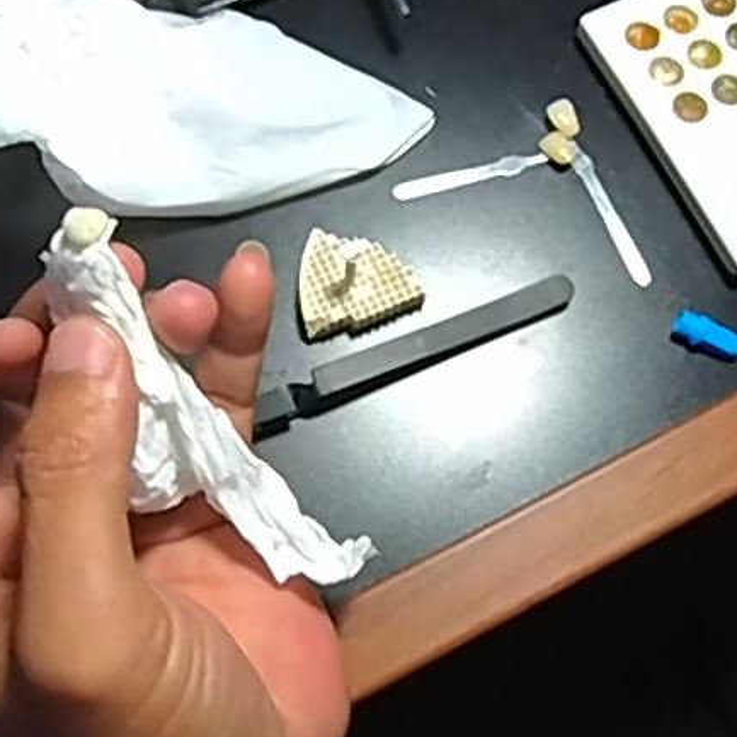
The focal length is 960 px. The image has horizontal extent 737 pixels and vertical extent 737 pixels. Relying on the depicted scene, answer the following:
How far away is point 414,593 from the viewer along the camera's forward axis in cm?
25.3

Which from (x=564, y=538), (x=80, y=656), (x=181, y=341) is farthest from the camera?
(x=564, y=538)

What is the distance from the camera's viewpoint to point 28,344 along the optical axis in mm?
188

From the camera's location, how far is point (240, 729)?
0.608ft

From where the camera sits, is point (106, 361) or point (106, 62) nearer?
point (106, 361)

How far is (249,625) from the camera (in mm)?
214

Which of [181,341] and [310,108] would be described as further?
[310,108]

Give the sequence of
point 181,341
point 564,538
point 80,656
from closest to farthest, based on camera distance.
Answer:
point 80,656 < point 181,341 < point 564,538

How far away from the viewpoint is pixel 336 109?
0.291m

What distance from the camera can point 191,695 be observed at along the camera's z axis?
6.98 inches

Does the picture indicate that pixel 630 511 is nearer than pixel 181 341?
No

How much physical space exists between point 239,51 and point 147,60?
1.12 inches

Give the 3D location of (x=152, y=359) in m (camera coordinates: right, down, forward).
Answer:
(-0.044, -0.002, 0.194)

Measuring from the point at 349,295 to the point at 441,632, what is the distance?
94 mm

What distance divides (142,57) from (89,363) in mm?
142

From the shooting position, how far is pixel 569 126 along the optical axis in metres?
0.290

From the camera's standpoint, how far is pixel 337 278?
271mm

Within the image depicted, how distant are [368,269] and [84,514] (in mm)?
125

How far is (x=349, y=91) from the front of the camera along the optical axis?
0.968 feet

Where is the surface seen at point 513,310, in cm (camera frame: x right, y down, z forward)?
(4.1, -1.7, 27.4)

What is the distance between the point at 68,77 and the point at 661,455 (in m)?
0.199

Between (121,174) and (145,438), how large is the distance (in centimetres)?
9.8

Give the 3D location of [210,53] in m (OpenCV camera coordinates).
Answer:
(-0.049, -0.097, 0.293)
